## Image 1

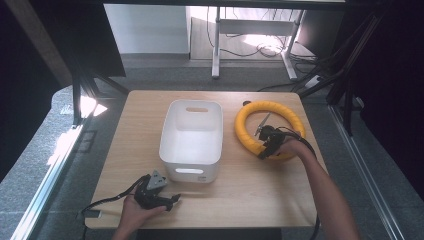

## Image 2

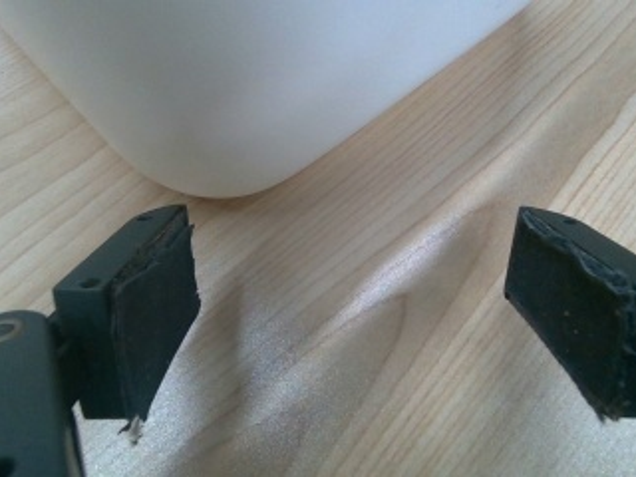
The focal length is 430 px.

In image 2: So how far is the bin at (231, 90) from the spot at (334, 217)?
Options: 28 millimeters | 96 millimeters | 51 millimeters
51 millimeters
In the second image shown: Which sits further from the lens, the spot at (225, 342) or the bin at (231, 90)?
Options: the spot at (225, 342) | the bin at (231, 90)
the spot at (225, 342)
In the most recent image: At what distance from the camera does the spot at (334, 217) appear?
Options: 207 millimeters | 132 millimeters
132 millimeters
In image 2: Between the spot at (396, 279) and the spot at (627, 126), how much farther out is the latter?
22 millimeters
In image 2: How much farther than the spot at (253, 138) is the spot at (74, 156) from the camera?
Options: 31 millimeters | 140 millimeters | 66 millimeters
31 millimeters
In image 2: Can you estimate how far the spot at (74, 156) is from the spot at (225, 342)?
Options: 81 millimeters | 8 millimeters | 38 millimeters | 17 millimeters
81 millimeters
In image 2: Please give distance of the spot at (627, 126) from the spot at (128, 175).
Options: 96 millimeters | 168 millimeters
168 millimeters
